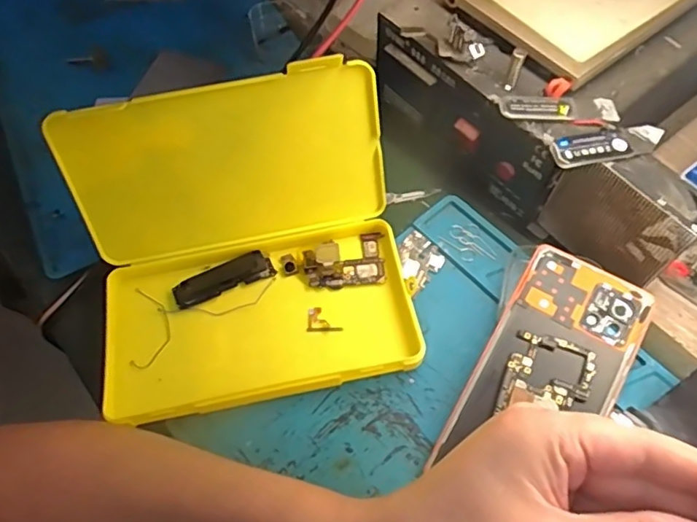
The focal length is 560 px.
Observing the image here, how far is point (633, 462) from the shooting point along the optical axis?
212 millimetres

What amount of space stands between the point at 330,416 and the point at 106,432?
0.123m

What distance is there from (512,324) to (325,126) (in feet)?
0.540

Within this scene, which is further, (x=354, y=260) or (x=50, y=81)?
(x=50, y=81)

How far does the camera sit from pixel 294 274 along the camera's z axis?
379 millimetres

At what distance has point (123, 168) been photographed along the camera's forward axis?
344 mm

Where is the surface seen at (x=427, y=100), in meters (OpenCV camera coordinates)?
(0.054, -0.109, 0.384)

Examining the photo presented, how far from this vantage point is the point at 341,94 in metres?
0.333

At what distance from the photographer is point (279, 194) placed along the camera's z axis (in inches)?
14.76

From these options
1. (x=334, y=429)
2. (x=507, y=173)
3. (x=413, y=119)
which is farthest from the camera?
(x=413, y=119)

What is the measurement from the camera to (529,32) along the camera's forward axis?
1.122 feet

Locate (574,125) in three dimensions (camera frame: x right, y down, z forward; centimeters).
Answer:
(13.3, -8.0, 33.3)

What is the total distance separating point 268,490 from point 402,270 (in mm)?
178

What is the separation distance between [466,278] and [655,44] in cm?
19.4

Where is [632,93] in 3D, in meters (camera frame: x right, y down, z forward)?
(0.174, -0.103, 0.346)

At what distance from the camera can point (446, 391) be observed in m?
0.341

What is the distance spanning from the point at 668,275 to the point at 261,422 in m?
0.283

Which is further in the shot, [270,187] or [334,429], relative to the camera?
[270,187]

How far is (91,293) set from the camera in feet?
1.207

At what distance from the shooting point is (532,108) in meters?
0.335

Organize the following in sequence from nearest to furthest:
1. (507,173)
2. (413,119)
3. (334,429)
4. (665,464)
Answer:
(665,464)
(334,429)
(507,173)
(413,119)

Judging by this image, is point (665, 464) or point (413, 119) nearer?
point (665, 464)

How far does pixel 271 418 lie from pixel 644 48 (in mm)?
331
